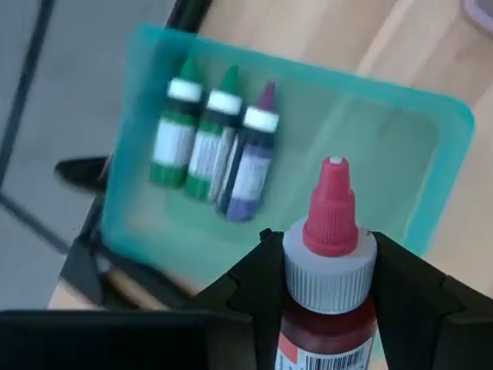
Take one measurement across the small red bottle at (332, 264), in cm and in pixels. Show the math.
True size ≈ 2.3 cm
Edges: (286, 262), (373, 267)
Size in the image = √((373 − 286)² + (267 − 262)²) = 87 px
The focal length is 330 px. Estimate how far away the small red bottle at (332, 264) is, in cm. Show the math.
Depth = focal length × true size ÷ size in the image = 330 × 2.3 ÷ 87 = 8.7 cm
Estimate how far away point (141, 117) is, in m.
0.30
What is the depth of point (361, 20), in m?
0.27
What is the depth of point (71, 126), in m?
1.44
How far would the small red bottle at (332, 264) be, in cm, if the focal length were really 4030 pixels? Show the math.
Depth = focal length × true size ÷ size in the image = 4030 × 2.3 ÷ 87 = 106.5 cm
